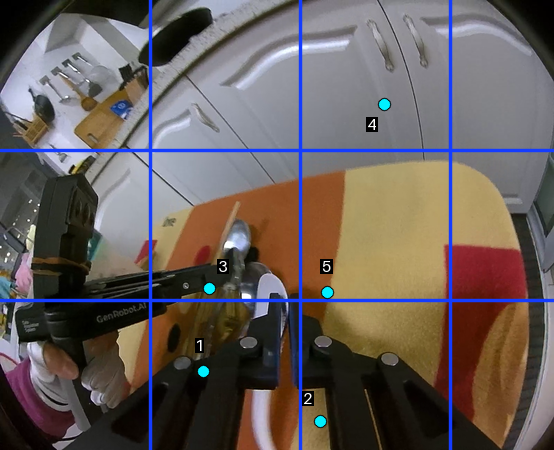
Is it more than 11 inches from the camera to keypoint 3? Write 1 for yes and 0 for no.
0
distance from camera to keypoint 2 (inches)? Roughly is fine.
4 inches
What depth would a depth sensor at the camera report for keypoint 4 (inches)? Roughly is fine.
13 inches
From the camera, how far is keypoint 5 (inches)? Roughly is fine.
6 inches
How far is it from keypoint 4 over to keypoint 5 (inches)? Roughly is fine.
16 inches
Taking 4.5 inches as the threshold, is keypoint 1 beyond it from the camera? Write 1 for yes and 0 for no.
0
